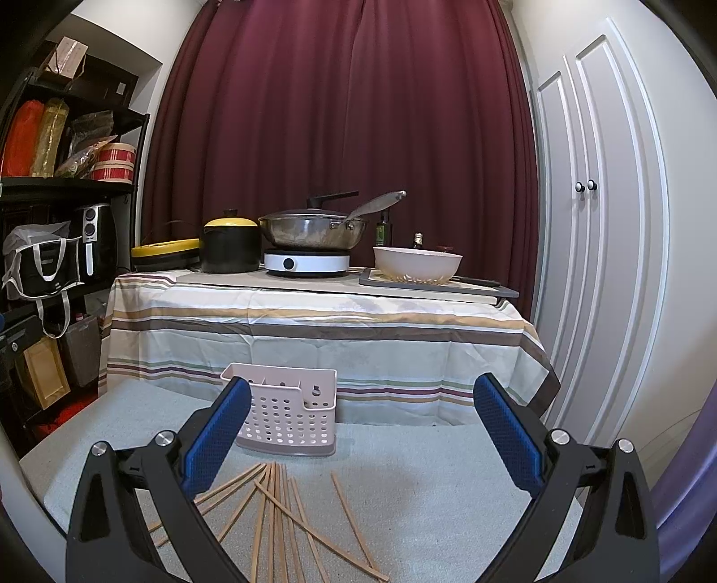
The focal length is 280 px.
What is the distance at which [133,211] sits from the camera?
84.8 centimetres

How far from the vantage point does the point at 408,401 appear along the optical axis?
60.6cm

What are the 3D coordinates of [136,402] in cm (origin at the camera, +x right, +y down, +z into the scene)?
(-53.4, 23.8, 45.7)

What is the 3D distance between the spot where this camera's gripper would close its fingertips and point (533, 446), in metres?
0.084

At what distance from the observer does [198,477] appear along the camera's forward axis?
0.201 ft

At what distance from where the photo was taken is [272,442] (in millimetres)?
414

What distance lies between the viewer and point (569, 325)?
769 millimetres

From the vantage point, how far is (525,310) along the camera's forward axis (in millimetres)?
945

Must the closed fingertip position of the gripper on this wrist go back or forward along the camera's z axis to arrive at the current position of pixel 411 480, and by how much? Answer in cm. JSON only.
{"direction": "forward", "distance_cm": 24.5}

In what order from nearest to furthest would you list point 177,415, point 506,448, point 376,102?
point 506,448 < point 177,415 < point 376,102

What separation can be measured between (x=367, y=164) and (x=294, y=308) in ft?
2.343

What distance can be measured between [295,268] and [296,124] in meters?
0.725

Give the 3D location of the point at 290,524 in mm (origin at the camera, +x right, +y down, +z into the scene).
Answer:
(-96, 300, 271)

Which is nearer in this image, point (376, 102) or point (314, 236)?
point (314, 236)

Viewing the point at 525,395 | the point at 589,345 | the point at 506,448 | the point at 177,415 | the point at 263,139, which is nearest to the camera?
the point at 506,448

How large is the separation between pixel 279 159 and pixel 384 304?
0.839 metres

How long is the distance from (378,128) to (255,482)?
1189 mm

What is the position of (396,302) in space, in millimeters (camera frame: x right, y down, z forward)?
(80, -1, 617)

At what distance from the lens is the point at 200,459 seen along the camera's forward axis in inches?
2.55

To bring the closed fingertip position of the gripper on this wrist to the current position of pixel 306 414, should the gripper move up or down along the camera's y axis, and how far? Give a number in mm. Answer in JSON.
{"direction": "down", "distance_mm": 140}

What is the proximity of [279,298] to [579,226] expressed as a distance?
0.991m

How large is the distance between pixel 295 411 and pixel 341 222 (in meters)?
0.459

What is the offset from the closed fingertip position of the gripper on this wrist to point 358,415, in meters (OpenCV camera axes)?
(-0.007, 0.234, 0.494)

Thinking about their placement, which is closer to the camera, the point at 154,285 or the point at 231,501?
the point at 231,501

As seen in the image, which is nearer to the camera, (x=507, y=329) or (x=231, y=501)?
(x=231, y=501)

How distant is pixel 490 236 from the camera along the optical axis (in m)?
0.964

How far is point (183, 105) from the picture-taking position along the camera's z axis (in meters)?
0.881
